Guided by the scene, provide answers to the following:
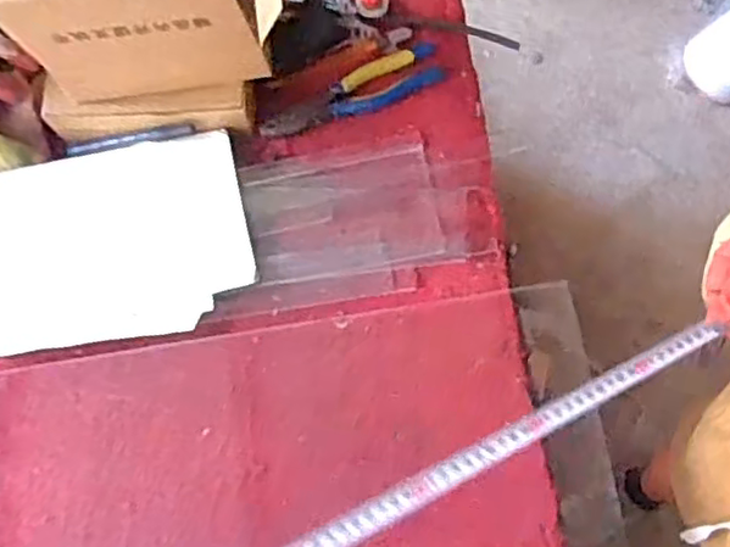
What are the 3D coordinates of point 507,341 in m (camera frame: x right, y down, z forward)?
(0.134, 0.064, 0.684)

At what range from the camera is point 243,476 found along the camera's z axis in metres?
0.667

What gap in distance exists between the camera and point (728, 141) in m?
1.629

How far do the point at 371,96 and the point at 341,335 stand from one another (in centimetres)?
25.5

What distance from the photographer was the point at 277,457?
670 mm

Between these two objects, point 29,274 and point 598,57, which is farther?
point 598,57

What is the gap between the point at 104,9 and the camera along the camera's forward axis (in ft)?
2.225

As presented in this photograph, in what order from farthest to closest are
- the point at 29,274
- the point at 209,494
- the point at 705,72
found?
the point at 705,72, the point at 29,274, the point at 209,494

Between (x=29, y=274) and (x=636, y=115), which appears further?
(x=636, y=115)

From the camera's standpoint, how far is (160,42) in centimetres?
72.1

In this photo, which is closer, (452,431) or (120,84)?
(452,431)

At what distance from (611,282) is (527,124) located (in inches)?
16.57

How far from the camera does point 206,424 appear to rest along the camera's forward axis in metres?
0.693

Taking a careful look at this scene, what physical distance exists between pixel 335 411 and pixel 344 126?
11.56 inches

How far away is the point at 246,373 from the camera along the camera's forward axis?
704 mm

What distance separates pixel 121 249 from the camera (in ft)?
2.491

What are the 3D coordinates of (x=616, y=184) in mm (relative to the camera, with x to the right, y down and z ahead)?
(563, -199, 1621)

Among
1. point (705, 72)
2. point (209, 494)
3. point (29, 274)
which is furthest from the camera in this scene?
point (705, 72)

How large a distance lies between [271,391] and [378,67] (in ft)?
1.151

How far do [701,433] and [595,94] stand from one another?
3.976 ft

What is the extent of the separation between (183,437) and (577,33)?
58.80 inches

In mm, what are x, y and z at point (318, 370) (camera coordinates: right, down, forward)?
(-38, 89, 698)

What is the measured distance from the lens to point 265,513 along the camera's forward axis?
64.7 centimetres
